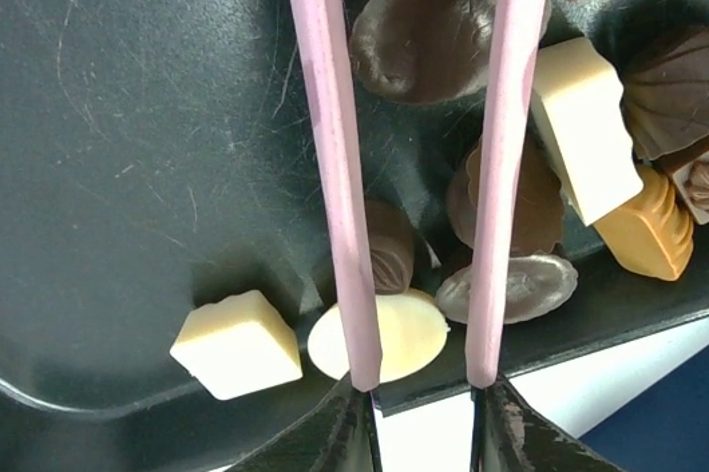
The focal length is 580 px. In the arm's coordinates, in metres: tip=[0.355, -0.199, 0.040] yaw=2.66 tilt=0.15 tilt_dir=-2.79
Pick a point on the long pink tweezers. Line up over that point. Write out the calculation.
Long pink tweezers: at (521, 7)
Where the gripper would land: (421, 330)
Offset right in the image ≈ 0.014 m
Offset up in the image ≈ 0.090 m
Image right, in the arm's axes = (cos(yaw), sin(yaw)) = (cos(2.66), sin(2.66)) = (-0.886, 0.463)
Image up, in the arm's axes = (-sin(yaw), cos(yaw)) = (-0.463, -0.886)
Move = offset right · image right + offset up · image up = 0.014 · (-0.886, 0.463) + 0.090 · (-0.463, -0.886) = (-0.054, -0.073) m
New position = tip + move = (0.355, -0.199) + (-0.054, -0.073) = (0.301, -0.272) m
Distance to move = √((-0.054)² + (-0.073)²) = 0.091 m
Already lined up (within 0.02 m)? 0.091 ≥ 0.02, so no
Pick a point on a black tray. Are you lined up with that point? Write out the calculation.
Black tray: at (87, 170)
Where the gripper would land: (421, 330)
Offset right in the image ≈ -0.074 m
Offset up in the image ≈ 0.046 m
Image right, in the arm's axes = (cos(yaw), sin(yaw)) = (cos(2.66), sin(2.66)) = (-0.886, 0.463)
Image up, in the arm's axes = (-sin(yaw), cos(yaw)) = (-0.463, -0.886)
Move = offset right · image right + offset up · image up = -0.074 · (-0.886, 0.463) + 0.046 · (-0.463, -0.886) = (0.044, -0.075) m
New position = tip + move = (0.355, -0.199) + (0.044, -0.075) = (0.399, -0.274) m
Distance to move = √(0.044² + (-0.075)²) = 0.087 m
Lined up (within 0.02 m)? 0.087 ≥ 0.02, so no
